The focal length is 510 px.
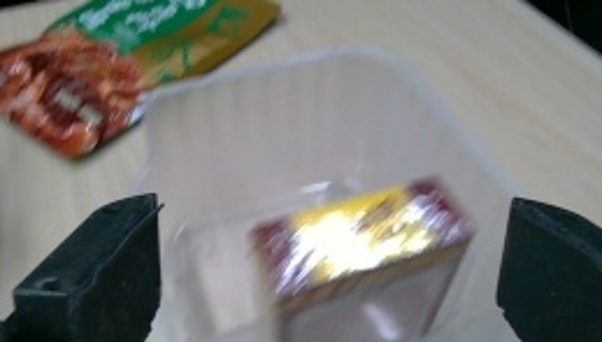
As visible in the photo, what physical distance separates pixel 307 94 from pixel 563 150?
0.633 ft

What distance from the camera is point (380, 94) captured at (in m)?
0.266

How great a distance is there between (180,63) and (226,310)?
215 mm

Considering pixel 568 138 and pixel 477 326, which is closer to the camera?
pixel 477 326

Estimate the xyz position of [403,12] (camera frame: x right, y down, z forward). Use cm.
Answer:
(9.2, -14.2, 46.3)

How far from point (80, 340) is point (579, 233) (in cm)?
7.7

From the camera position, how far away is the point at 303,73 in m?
0.258

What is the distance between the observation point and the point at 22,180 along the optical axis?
31.8cm

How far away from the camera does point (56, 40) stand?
16.04 inches

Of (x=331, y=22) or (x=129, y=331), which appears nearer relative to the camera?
(x=129, y=331)

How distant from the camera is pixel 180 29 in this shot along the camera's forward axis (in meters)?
0.429

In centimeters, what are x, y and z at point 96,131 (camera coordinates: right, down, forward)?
(-14.0, -2.7, 34.0)

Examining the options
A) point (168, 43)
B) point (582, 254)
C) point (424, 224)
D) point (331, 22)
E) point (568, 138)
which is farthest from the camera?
point (331, 22)

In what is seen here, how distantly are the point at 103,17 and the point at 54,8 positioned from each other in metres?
0.072

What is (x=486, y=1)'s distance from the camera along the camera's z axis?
1.571 feet

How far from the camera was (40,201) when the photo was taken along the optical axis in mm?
307

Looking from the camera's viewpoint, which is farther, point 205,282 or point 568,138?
point 568,138

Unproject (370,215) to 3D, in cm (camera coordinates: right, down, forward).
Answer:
(2.0, 1.3, 14.3)

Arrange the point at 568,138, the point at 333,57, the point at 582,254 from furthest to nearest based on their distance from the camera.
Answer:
the point at 568,138
the point at 333,57
the point at 582,254

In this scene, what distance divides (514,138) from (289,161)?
0.546 feet

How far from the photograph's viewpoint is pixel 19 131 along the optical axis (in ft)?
1.148

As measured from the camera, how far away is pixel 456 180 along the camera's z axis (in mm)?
227
